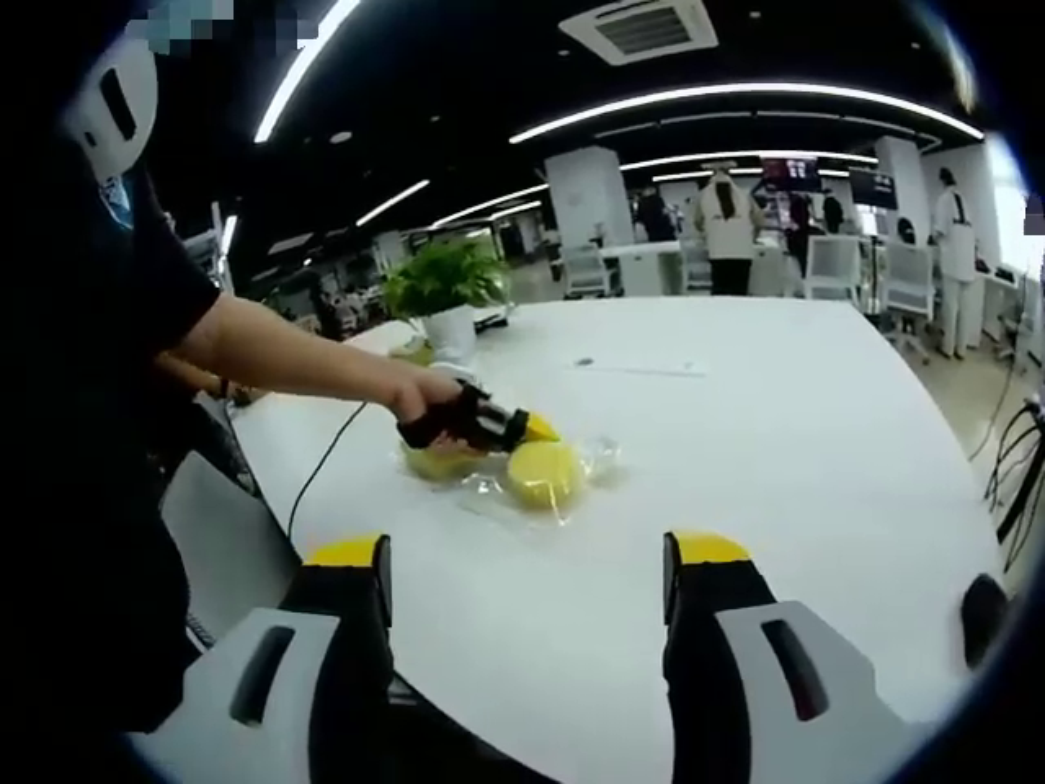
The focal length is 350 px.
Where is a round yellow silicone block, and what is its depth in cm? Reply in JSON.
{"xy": [546, 477], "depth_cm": 33.7}
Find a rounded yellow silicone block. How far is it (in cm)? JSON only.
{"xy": [436, 466], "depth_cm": 43.2}
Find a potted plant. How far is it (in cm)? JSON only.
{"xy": [451, 278], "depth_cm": 87.8}
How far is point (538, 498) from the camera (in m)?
0.34
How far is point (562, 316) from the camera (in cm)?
110.6
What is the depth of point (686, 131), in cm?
410.6
